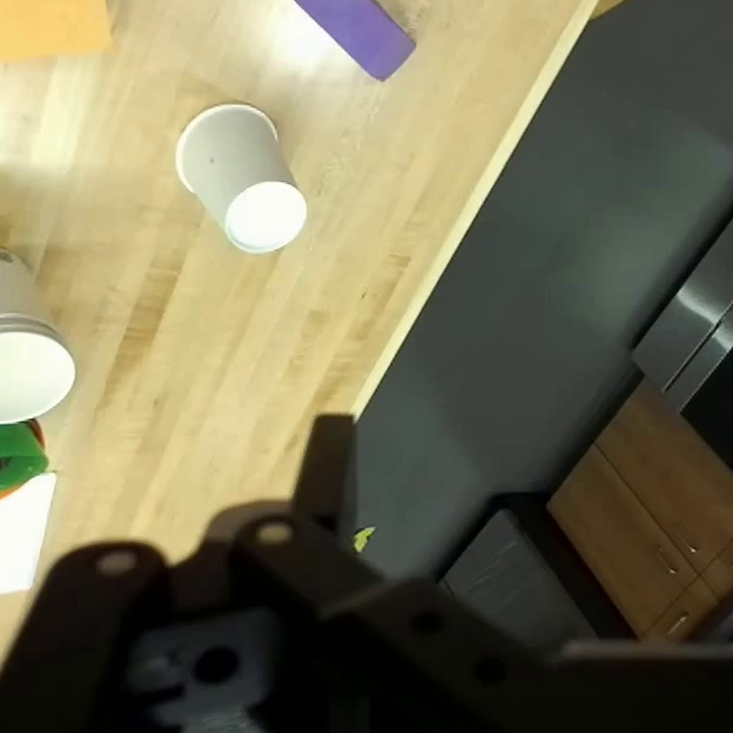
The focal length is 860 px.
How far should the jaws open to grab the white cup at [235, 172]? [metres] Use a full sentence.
The white cup at [235, 172] is roughly 0.066m across.

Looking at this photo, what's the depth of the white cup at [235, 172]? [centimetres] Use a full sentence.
In this image, the depth of the white cup at [235, 172] is roughly 57.6cm.

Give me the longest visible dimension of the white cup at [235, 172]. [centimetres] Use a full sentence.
Physically, the white cup at [235, 172] is about 11.5cm in length.

